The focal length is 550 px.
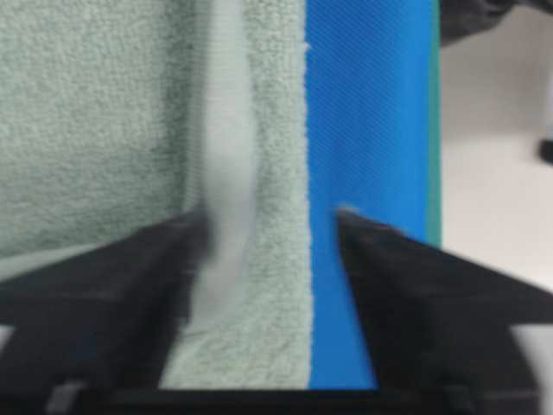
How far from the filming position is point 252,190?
17.4 cm

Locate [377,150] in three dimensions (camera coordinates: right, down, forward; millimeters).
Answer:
(39, -19, 192)

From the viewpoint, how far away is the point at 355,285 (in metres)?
0.142

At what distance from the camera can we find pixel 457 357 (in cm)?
8.8

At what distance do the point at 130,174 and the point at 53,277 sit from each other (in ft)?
0.240

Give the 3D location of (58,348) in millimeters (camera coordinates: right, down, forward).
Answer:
(-34, 24, 90)

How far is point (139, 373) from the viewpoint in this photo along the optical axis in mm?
120

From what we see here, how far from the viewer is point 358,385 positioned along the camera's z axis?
21.6cm

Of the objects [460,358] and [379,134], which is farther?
[379,134]

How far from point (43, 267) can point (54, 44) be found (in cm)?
8.0

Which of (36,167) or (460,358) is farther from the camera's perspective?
(36,167)

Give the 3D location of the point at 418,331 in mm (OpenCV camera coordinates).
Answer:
(26, 21, 93)

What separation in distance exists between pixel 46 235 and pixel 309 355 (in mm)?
102

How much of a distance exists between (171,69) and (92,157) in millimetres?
36

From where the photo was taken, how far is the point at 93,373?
0.293 ft

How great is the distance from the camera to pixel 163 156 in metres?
0.173

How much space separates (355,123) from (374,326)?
0.079 metres

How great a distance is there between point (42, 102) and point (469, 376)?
136mm

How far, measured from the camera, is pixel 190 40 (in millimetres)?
165

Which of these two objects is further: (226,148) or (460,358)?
(226,148)

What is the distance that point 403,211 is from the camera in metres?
0.202
